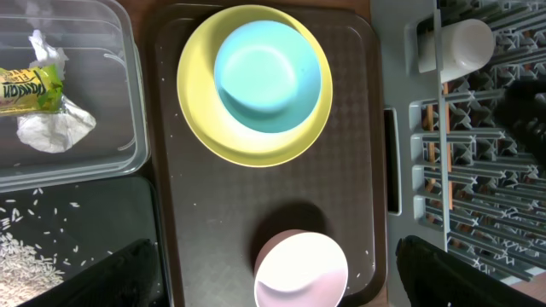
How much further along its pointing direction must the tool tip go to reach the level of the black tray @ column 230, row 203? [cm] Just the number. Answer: 20.9
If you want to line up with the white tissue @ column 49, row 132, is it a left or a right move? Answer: left
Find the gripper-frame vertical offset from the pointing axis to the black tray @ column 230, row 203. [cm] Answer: down by 13.3
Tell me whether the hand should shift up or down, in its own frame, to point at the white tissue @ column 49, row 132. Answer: down
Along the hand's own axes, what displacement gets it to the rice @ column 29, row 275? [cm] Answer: left by 25.1, then down by 16.4, then forward by 12.6
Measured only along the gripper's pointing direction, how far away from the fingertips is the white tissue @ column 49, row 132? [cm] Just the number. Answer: 16.3
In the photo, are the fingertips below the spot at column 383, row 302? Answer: no
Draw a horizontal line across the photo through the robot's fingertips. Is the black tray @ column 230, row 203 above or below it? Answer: above
